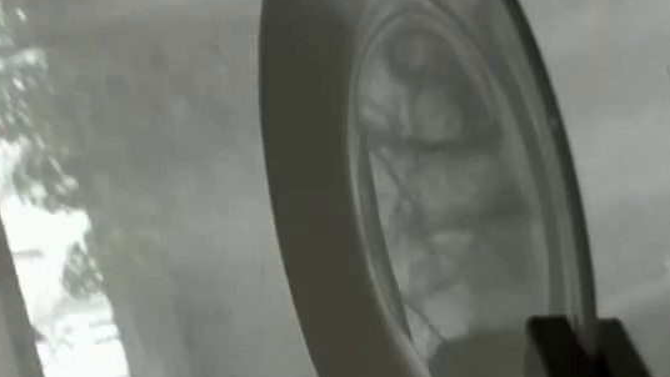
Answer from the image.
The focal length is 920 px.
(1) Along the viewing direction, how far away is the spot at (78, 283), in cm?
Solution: 46.6 centimeters.
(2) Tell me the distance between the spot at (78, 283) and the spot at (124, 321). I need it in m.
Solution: 0.029 meters.
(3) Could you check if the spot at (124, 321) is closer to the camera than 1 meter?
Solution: Yes.
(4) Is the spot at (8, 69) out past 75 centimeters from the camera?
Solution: No.
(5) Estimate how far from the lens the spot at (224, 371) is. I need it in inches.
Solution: 18.0 inches.
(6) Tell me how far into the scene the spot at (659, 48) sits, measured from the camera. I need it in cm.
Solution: 49.2 centimeters.
